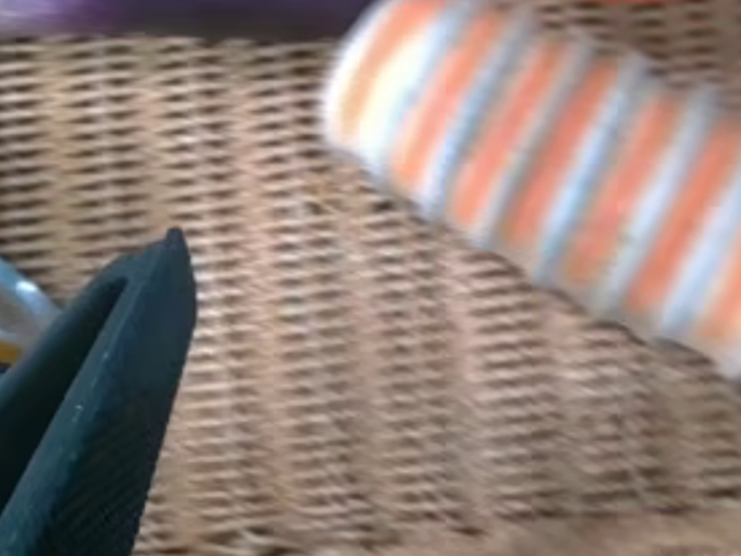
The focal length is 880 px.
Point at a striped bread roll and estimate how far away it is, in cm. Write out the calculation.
Pixel: (651, 200)
Edges: (551, 286), (651, 72)
Span in the image = sqrt((651 - 551)^2 + (286 - 72)^2) = 236 px
True span ≈ 5.8 cm
Depth = focal length * true span / span in the image = 880 * 5.8 / 236 = 21.6 cm
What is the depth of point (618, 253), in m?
0.209
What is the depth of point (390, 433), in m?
0.245
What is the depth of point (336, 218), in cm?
25.4
